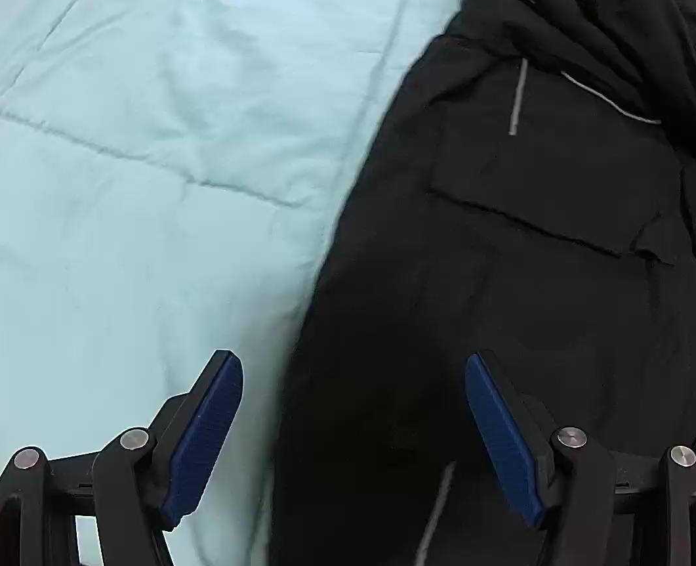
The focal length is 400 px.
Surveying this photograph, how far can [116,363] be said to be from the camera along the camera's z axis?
8.09 inches

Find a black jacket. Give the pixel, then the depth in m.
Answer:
(576, 221), 0.212 m

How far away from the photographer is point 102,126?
246 mm

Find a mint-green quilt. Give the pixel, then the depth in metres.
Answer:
[117, 116], 0.248 metres

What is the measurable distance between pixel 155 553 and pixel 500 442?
0.246ft

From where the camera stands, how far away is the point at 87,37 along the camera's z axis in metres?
0.27

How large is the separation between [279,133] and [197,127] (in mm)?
59

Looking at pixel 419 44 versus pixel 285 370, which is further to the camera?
pixel 419 44

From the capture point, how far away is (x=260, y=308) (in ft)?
0.71

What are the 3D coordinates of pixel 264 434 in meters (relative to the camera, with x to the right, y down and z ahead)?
(-0.043, 0.078, 0.197)

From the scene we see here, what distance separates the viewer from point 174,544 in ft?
0.59

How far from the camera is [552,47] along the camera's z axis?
9.06 inches

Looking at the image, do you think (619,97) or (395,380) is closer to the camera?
(395,380)

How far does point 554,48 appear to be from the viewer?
230 millimetres

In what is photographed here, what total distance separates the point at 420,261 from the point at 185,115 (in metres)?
0.19

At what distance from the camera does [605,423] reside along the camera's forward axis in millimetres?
173

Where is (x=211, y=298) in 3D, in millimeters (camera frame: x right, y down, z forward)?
(-76, 9, 217)

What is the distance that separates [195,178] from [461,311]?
17.7cm

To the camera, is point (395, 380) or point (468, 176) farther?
point (468, 176)
